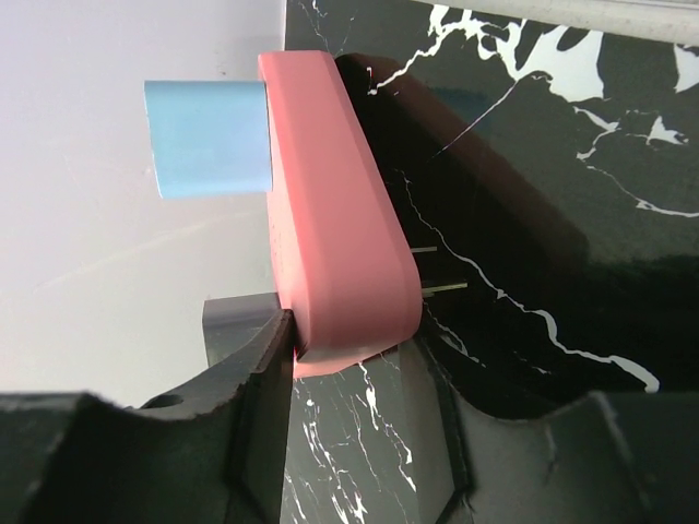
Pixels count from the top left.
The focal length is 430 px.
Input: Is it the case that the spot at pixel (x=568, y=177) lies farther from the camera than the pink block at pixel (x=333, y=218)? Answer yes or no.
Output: no
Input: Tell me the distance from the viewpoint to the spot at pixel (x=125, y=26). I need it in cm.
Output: 20
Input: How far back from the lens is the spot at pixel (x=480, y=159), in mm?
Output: 119
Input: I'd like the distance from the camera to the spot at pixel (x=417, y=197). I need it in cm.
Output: 15
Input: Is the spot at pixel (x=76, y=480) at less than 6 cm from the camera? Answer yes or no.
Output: yes
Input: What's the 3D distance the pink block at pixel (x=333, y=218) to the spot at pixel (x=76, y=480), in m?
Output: 0.09
